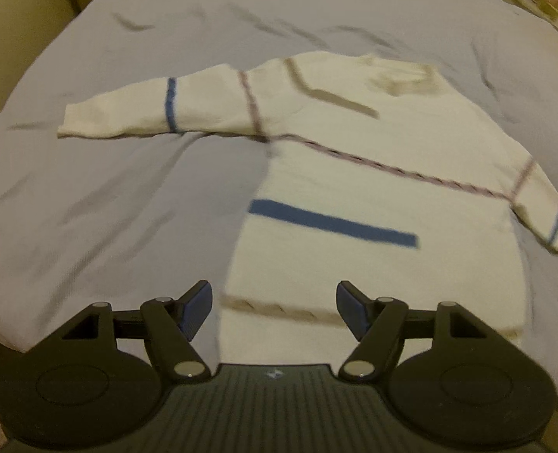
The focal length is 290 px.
### Distance between the point at [458, 144] and the point at [104, 28] please
(1) 61 inches (2) 29 inches (3) 14 inches (4) 126 inches
(2)

### How far is the point at [182, 189] from the point at [147, 80]?
(1) 14 inches (2) 24 inches (3) 9 inches
(3)

### What's the depth to the point at [322, 117]?
(1) 5 inches (2) 11 inches (3) 7 inches (4) 16 inches
(4)

### Give me the direct distance from the point at [182, 135] to the point at [322, 117].
(1) 2 inches (2) 8 inches (3) 17 inches (4) 4 inches
(2)

### How far back from the lens is the point at [182, 135]?
(1) 30 inches (2) 15 inches
(2)

### Need to know the nearer one: the point at [182, 189] or the point at [458, 144].
(1) the point at [458, 144] (2) the point at [182, 189]
(2)

